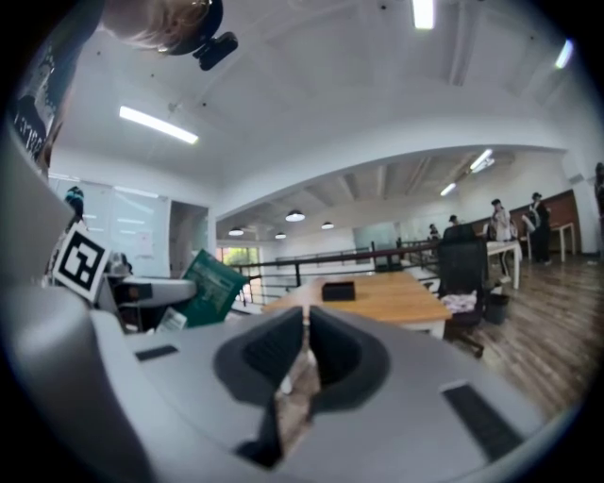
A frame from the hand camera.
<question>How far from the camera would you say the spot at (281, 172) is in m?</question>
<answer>The spot at (281, 172) is at a depth of 2.26 meters.</answer>
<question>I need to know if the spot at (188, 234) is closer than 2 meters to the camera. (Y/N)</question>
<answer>N</answer>
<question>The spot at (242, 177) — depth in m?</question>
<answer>Along the camera's viewing axis, the spot at (242, 177) is 2.77 meters out.</answer>
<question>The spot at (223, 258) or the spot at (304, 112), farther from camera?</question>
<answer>Depth comparison of the spot at (223, 258) and the spot at (304, 112): the farther is the spot at (223, 258).</answer>
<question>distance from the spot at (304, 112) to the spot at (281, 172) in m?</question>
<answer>The spot at (304, 112) and the spot at (281, 172) sit about 1.31 meters from each other.</answer>
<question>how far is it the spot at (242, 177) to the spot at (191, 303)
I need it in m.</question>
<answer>Measured in 3D, the distance from the spot at (242, 177) to the spot at (191, 303) is 3.20 meters.</answer>
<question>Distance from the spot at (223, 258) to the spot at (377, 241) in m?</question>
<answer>The estimated distance from the spot at (223, 258) to the spot at (377, 241) is 7.67 meters.</answer>
